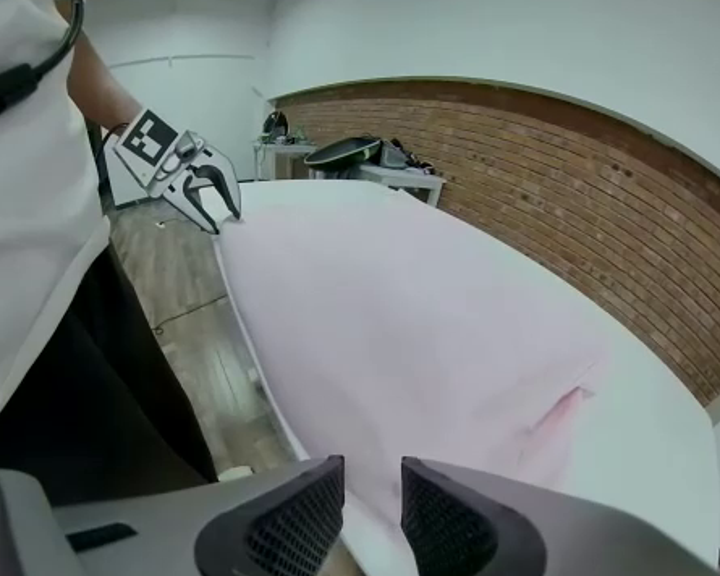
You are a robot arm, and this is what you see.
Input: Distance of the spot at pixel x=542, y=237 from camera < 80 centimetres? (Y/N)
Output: N.
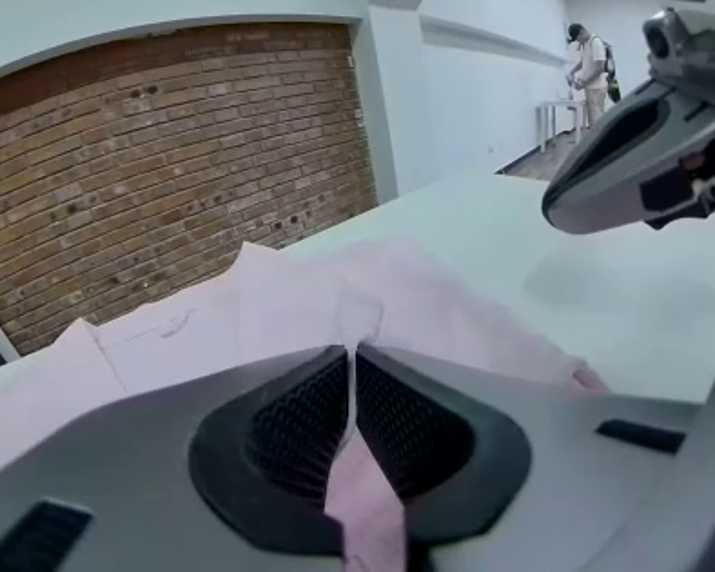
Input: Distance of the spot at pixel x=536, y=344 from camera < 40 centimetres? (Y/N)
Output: Y.
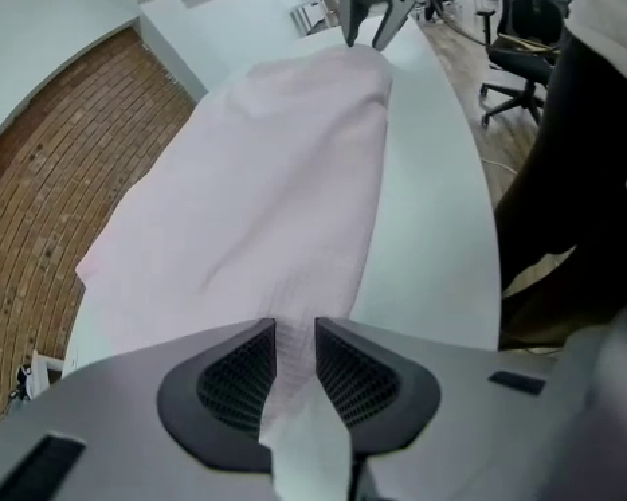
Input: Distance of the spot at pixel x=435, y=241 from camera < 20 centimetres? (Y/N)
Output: Y.
